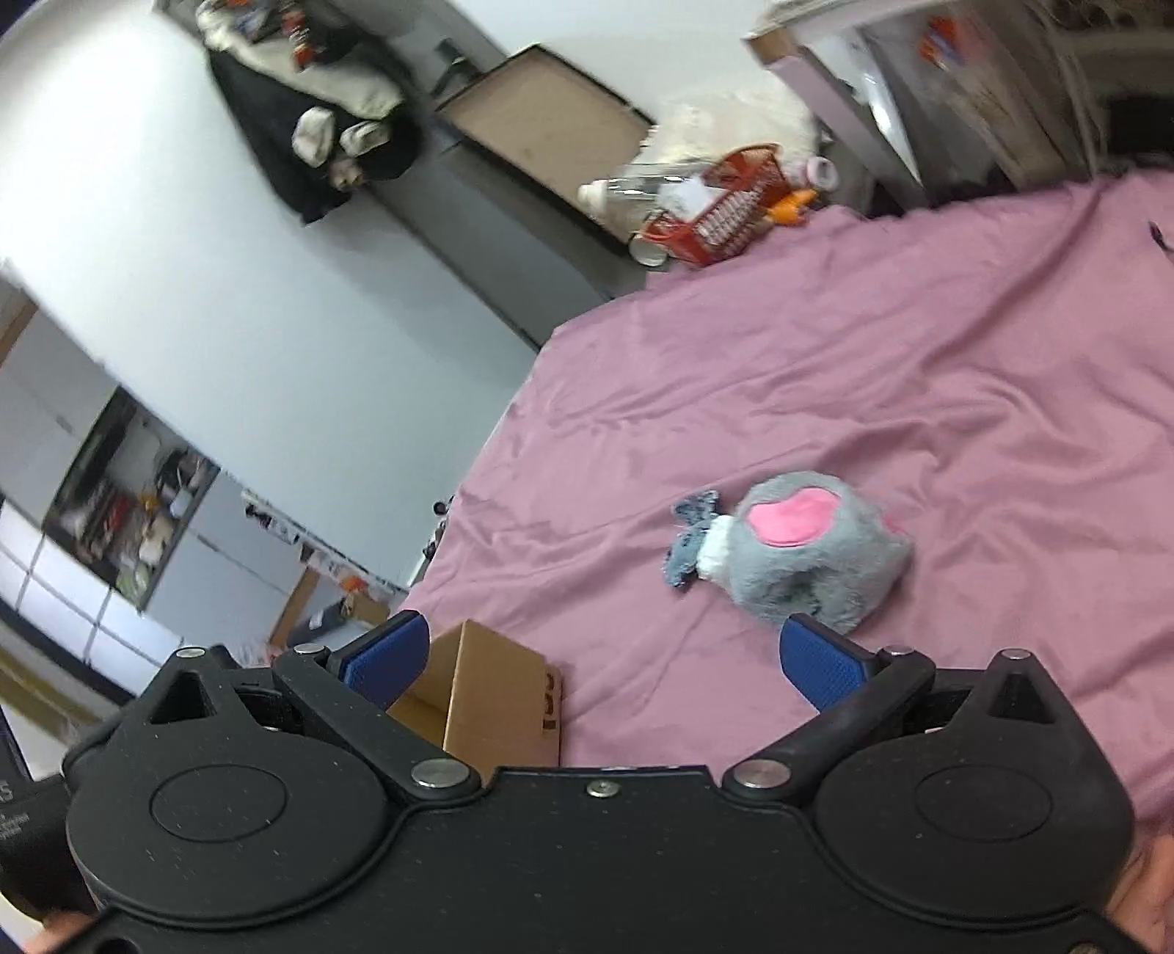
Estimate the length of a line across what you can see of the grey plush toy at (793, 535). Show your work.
True size: about 8.1 cm
Endpoints: (760, 620), (818, 472)
Size in the image = sqrt((818 - 760)^2 + (620 - 472)^2) = 159 px
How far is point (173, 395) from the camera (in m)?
1.081
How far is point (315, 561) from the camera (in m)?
1.747
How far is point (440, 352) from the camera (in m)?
1.590
